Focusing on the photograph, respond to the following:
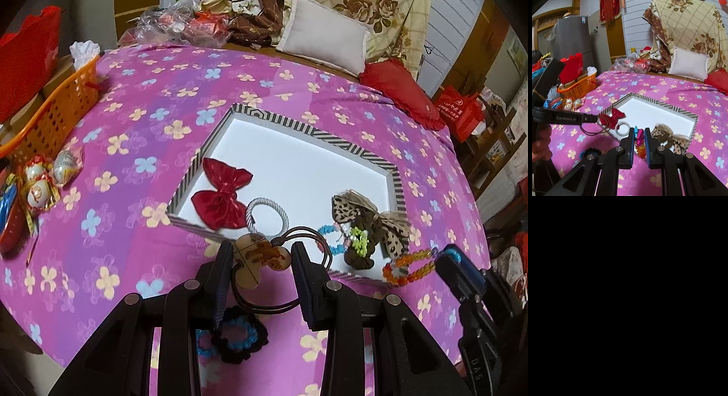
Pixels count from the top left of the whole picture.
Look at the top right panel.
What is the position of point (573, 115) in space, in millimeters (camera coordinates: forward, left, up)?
(120, 87, -24)

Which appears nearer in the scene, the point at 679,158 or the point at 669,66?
the point at 679,158

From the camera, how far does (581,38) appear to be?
3.727 ft

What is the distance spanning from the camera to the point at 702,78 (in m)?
0.663

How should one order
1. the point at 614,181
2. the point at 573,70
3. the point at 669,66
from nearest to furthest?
the point at 614,181, the point at 573,70, the point at 669,66

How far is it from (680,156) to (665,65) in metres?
0.939

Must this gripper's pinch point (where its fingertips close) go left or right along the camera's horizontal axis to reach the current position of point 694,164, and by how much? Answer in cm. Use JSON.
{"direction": "right", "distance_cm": 3.5}

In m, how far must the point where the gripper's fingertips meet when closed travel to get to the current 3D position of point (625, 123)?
0.216

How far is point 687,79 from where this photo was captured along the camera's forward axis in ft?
2.374

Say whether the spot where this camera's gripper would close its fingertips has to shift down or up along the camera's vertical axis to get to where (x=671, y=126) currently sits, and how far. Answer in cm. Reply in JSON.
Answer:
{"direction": "down", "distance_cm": 4.9}

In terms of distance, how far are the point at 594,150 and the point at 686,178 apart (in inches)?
10.92

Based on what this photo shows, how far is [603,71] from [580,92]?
1.255m

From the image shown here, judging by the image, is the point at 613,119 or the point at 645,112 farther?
the point at 645,112

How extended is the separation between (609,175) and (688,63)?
3.309 feet

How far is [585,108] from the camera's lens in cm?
47.5

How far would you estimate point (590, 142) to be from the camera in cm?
28.3

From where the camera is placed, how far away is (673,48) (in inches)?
34.82

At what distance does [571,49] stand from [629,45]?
88.5cm

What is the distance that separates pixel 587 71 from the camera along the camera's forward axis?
2.189ft

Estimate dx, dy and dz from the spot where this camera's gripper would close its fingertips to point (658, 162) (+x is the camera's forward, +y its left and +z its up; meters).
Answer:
(-0.067, -0.011, -0.001)

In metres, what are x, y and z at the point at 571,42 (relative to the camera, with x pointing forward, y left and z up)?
(1.025, 0.901, 0.877)

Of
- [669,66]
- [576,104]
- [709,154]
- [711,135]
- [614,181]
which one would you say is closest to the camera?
[614,181]

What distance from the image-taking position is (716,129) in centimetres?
22.5

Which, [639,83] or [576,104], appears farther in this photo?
[639,83]

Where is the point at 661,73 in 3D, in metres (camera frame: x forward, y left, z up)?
(0.892, -0.311, 0.256)

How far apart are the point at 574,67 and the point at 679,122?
2.208 feet

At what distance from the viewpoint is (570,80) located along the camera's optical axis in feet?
1.751
